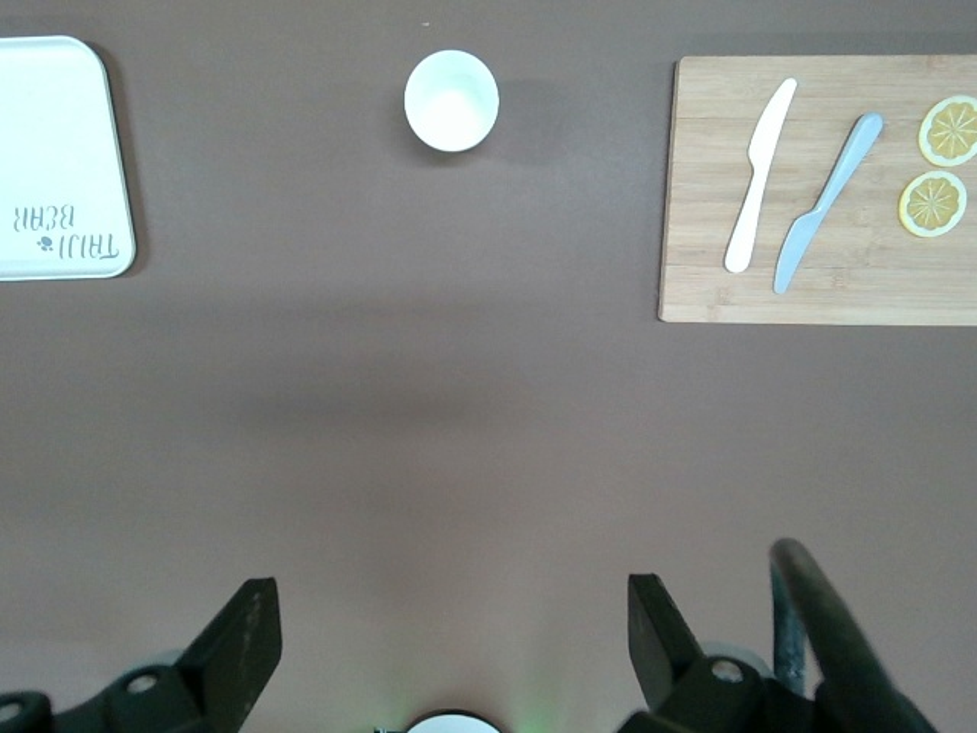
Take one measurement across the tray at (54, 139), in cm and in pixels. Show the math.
True span ≈ 22.5 cm
Opposite edges: (68, 37), (68, 278)
Span in pixels = 278 − 37 = 241 px
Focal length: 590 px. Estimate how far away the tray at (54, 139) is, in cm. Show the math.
Depth = focal length × true span ÷ span in pixels = 590 × 22.5 ÷ 241 = 55.1 cm
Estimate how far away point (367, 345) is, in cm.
60.7
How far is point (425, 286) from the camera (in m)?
0.591
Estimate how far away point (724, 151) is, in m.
0.539
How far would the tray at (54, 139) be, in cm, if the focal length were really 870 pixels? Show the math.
Depth = focal length × true span ÷ span in pixels = 870 × 22.5 ÷ 241 = 81.2 cm
